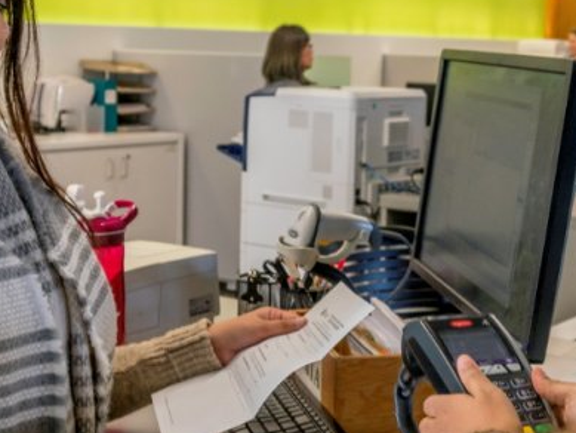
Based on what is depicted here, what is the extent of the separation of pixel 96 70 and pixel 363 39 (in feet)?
8.08

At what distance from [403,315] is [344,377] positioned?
11.9 inches

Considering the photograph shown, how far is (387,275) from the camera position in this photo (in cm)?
205

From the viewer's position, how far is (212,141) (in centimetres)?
603

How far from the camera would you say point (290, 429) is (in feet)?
4.82

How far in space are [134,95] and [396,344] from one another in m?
4.67

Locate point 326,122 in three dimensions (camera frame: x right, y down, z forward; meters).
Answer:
(0.13, -0.31, 3.75)

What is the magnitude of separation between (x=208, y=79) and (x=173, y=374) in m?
4.46

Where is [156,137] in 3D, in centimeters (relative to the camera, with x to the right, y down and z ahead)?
(-64, -39, 576)

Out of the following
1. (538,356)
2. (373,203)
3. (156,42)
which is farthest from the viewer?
(156,42)

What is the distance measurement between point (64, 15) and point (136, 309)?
4172 millimetres

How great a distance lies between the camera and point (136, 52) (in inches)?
237

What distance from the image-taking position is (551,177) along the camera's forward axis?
130cm

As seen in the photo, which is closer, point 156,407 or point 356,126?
point 156,407

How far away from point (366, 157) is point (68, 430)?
2.35 meters

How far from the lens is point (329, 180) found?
378cm

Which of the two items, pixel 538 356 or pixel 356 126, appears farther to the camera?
pixel 356 126

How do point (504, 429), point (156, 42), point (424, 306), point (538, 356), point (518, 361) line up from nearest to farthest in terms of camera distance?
point (504, 429) → point (518, 361) → point (538, 356) → point (424, 306) → point (156, 42)

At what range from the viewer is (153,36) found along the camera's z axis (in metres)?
6.33

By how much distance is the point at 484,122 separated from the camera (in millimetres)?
1561

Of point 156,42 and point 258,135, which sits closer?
point 258,135

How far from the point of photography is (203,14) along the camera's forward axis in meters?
6.90

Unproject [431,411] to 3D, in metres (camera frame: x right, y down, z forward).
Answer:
(0.13, 0.18, 1.04)
